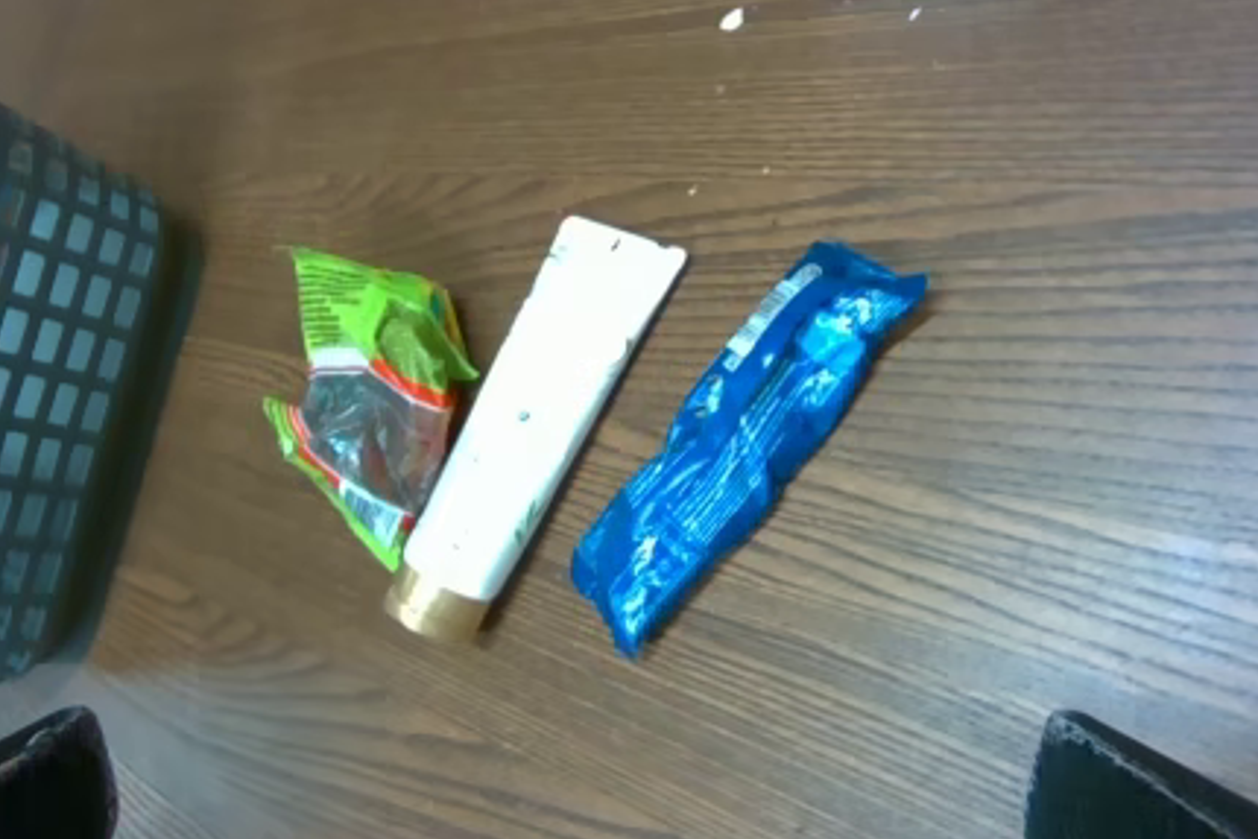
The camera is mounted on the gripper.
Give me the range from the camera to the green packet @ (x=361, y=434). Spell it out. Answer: fifty centimetres
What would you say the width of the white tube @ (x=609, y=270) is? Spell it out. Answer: five centimetres
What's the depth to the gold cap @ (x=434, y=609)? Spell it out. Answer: forty-four centimetres
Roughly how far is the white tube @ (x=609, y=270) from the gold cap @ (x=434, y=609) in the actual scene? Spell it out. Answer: eighteen centimetres
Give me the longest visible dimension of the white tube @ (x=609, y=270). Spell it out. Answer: twenty-one centimetres
